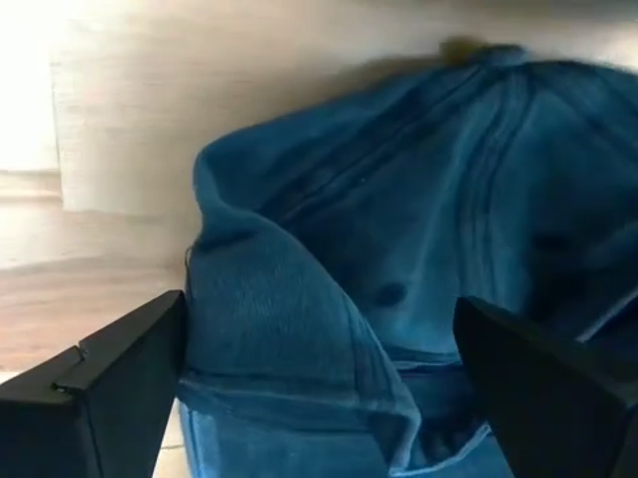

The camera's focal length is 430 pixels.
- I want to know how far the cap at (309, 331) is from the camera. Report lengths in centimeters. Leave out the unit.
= 10.2
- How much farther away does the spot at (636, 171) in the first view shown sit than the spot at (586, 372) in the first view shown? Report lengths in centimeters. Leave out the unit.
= 7.6
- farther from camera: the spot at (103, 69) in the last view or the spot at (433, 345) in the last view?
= spot at (433, 345) in the last view
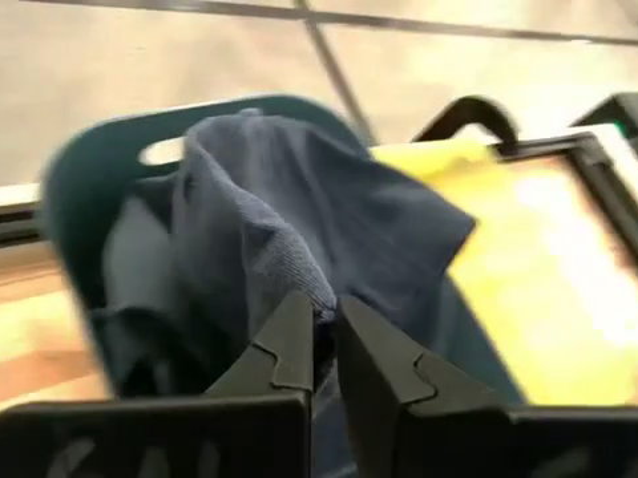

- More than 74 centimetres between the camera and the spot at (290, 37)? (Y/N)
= Y
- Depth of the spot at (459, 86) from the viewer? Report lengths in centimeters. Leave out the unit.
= 195.9
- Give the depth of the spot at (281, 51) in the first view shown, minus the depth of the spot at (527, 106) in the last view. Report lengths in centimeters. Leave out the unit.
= -201.5
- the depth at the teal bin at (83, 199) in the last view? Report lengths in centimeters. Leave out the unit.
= 20.9
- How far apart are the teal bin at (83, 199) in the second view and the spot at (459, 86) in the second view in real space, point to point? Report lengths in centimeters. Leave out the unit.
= 201.3
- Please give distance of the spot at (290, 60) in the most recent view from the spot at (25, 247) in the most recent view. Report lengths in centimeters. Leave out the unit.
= 145.2
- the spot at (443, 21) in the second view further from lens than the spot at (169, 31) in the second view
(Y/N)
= Y
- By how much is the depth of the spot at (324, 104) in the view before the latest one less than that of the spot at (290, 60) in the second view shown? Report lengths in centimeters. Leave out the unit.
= 143.9
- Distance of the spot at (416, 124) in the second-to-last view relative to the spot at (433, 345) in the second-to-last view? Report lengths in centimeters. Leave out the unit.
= 7.4
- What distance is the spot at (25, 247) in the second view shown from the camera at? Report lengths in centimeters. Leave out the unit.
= 27.0
